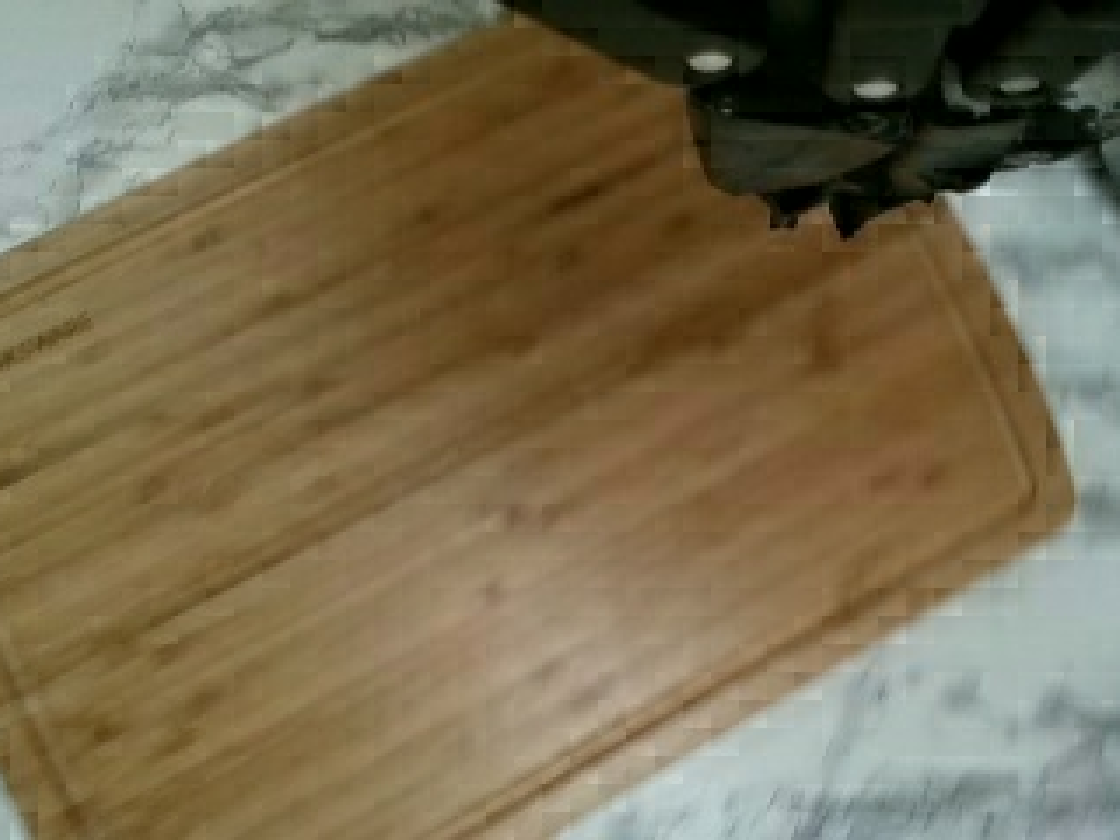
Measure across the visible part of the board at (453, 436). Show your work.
True size: about 30.0 cm
Edge pixels: (301, 113), (620, 790)
Size in the image = sqrt((620 - 301)^2 + (790 - 113)^2) = 748 px
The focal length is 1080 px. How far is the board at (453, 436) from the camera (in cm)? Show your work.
Distance = focal length * true size / size in the image = 1080 * 30.0 / 748 = 43.3 cm
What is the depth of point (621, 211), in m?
0.447
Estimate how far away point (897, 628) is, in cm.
42.3
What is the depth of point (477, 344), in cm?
43.2
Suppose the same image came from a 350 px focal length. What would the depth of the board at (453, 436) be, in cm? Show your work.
Distance = focal length * true size / size in the image = 350 * 30.0 / 748 = 14.0 cm
